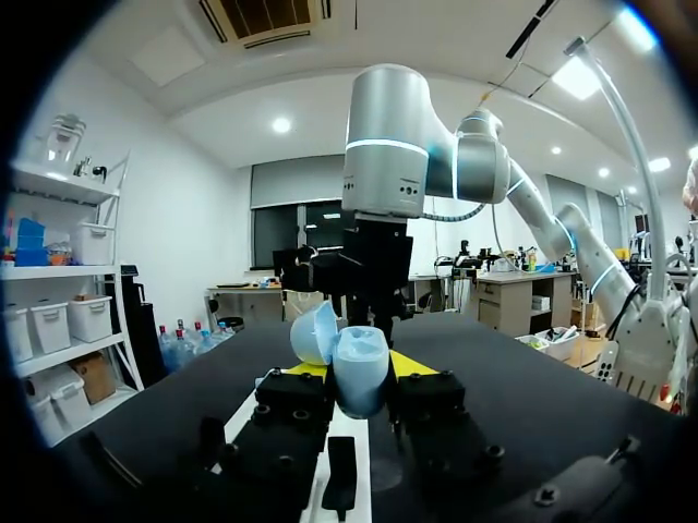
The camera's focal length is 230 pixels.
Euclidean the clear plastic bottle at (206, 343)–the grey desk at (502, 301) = 2227 mm
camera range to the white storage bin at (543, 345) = 1176 mm
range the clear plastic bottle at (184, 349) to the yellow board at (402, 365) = 1826 mm
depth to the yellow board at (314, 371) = 95 mm
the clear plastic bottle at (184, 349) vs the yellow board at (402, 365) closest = the yellow board
